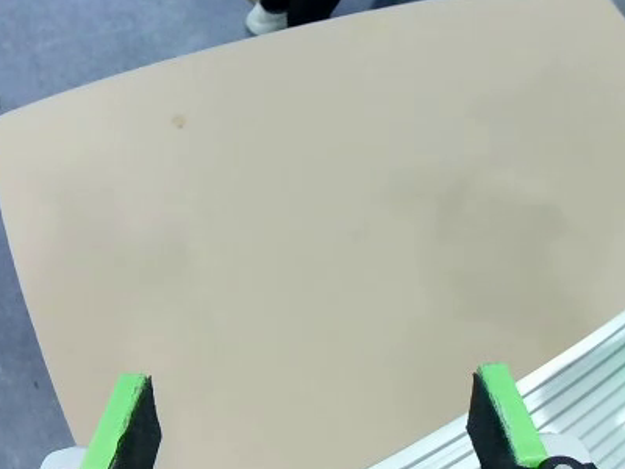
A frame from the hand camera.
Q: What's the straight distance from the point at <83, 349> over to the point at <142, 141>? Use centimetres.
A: 27.7
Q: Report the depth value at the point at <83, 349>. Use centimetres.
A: 61.3
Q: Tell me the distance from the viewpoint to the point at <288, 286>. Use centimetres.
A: 68.6
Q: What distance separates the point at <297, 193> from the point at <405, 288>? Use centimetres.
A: 18.5
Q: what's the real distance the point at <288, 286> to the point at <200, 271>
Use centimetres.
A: 10.7
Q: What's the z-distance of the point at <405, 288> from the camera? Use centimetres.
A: 71.4
